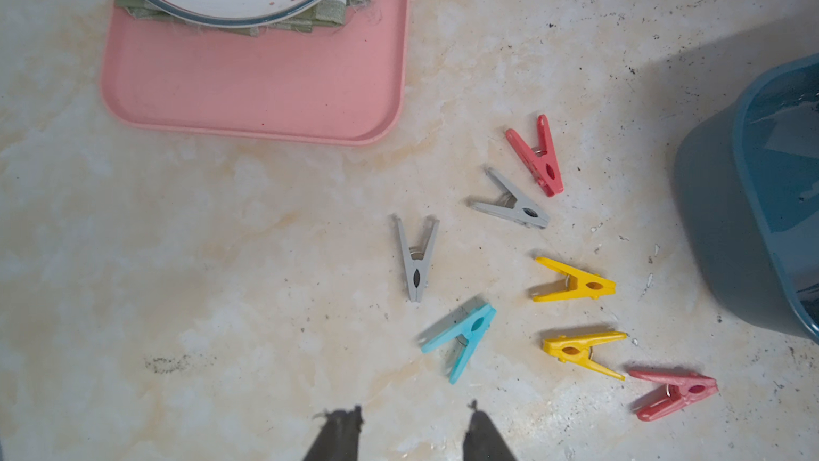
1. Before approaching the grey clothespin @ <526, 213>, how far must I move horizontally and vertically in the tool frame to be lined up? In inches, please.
right 3.6, down 1.0
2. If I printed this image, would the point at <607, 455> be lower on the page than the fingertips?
yes
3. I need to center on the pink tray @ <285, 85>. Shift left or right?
left
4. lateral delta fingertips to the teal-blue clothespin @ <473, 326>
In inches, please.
right 2.1
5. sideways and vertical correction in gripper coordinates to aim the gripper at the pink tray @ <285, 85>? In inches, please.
left 3.3, up 1.9
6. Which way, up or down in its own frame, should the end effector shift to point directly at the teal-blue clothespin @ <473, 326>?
down
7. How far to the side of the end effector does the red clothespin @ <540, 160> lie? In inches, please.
right 4.0
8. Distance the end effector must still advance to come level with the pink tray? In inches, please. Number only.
8.6
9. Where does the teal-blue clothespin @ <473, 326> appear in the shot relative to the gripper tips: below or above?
above
